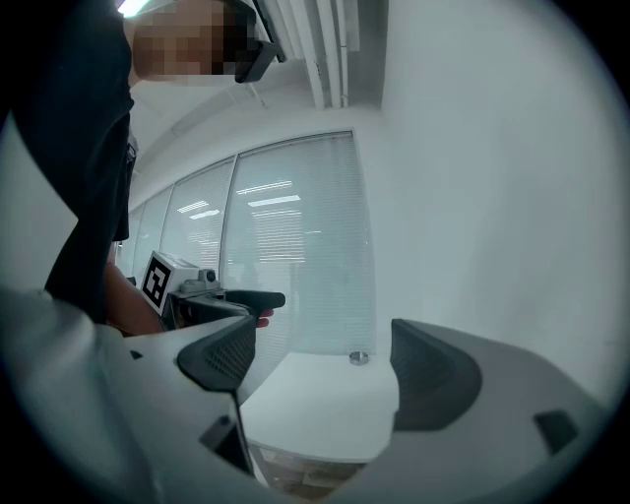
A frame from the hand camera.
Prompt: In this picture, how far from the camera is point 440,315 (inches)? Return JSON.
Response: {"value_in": 19.6}

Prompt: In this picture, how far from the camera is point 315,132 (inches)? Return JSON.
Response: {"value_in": 43.4}

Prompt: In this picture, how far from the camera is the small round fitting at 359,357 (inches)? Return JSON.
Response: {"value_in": 29.0}

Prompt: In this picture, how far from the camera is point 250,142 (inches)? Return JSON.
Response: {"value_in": 49.5}

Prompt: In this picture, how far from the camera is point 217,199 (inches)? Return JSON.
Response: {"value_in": 46.6}

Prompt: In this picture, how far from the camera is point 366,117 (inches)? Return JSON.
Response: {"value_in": 41.8}

